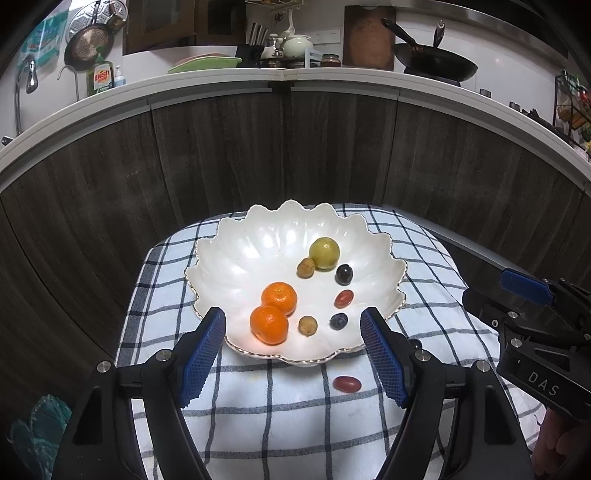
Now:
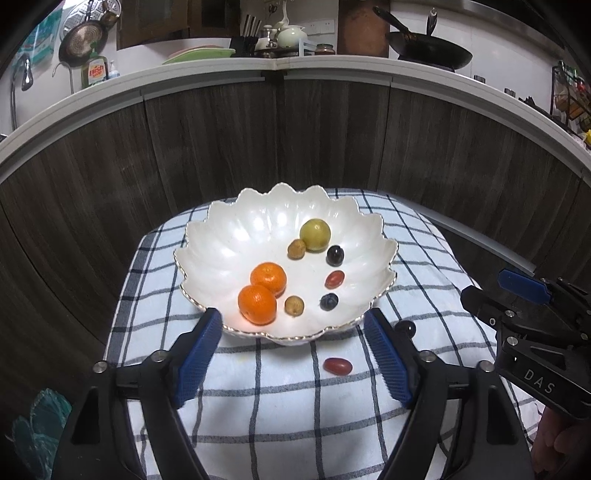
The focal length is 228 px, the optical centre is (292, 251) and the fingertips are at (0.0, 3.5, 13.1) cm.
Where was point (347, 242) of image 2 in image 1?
[356, 261]
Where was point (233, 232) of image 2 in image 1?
[242, 249]
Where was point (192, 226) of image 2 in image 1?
[202, 243]
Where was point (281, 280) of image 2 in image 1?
[292, 300]
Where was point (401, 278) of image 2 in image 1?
[408, 297]
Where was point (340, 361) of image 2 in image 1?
[350, 379]
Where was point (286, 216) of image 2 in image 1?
[295, 234]
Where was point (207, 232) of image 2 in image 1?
[217, 249]
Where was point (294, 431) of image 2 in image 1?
[306, 446]
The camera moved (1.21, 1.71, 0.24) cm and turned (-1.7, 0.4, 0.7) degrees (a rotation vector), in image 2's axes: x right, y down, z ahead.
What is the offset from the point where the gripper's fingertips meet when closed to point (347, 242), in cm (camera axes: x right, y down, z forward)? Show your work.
In image 1: (356, 261)
Lens distortion: too large to triangulate
Depth by eye ≈ 34.6 cm
Right of the camera ≈ 8.5 cm
Down from the camera ≈ -1.3 cm
From the fingertips = (right, down, depth) - fingertips = (8.5, -1.3, 34.6) - (0.0, 3.5, 13.1) = (8.5, -4.8, 21.5) cm
Between the fingers? no
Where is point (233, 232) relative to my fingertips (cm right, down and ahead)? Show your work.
In image 1: (242, 249)
Lens distortion: small
With the camera's turn undone = (242, 249) rotated by (1.7, -0.4, -0.7) degrees = (240, 243)
Parallax in y = 243 - 232 = 11 px
Pixels from centre = 243 - 251 = -8 px
Depth = (focal length × move down - pixels from centre × move ahead) / parallax = (228 × 1.71 - (-8) × 0.24) / 11 = (389.88 - (-1.92)) / 11 = 391.8 / 11 = 35.6 cm
Right of the camera ≈ -9.6 cm
Down from the camera ≈ -3.0 cm
From the fingertips = (right, down, depth) - fingertips = (-9.6, -3.0, 35.6) - (0.0, 3.5, 13.1) = (-9.6, -6.5, 22.5) cm
Between the fingers? no
